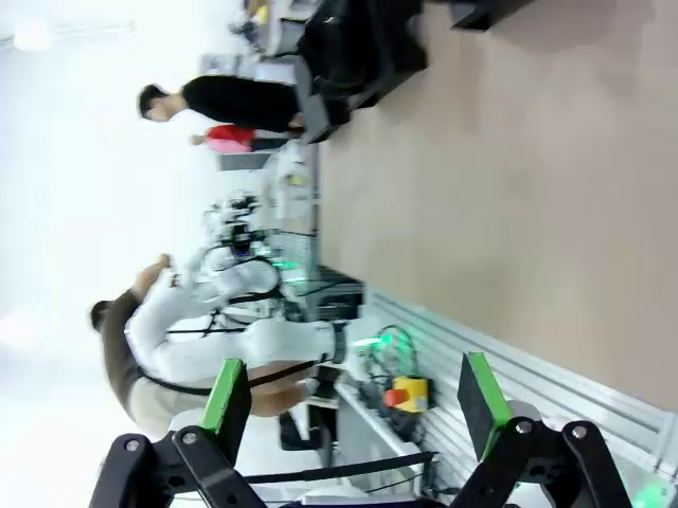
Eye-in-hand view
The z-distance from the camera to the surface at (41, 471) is 3065 millimetres.
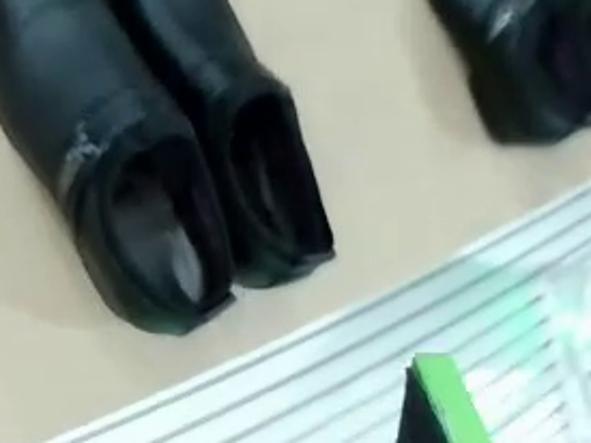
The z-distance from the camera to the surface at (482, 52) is 635 millimetres.
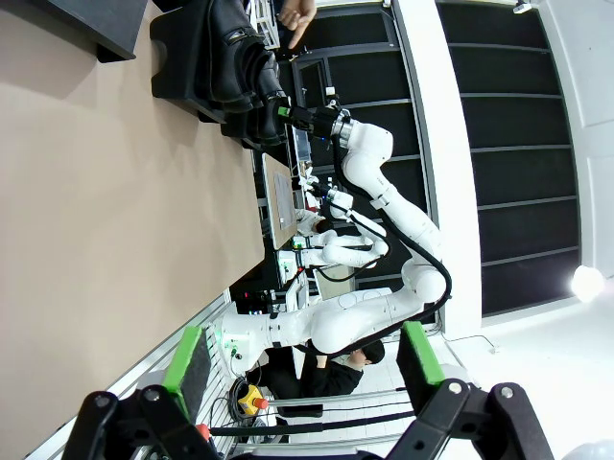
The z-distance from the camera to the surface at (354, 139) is 930 millimetres.
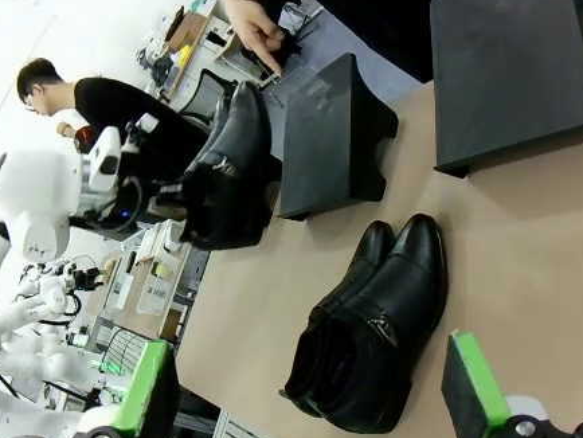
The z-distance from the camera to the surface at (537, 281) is 437 millimetres.
